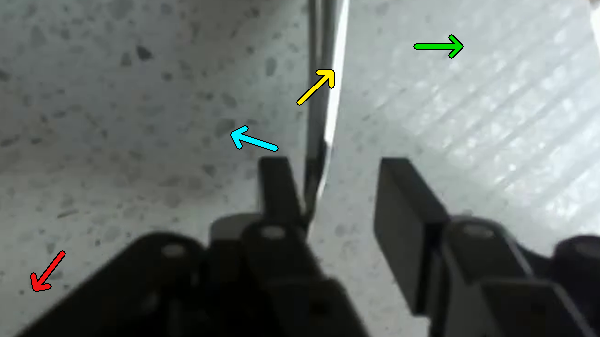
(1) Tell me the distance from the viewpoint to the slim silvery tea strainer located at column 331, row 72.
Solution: 6.5 inches.
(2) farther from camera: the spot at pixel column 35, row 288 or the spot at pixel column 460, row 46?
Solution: The spot at pixel column 460, row 46.
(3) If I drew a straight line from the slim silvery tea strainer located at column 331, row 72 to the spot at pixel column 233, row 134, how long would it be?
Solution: 1.1 inches.
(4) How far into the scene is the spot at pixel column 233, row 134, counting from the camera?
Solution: 6.7 inches.
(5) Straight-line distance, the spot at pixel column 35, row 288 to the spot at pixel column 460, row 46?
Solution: 5.1 inches.
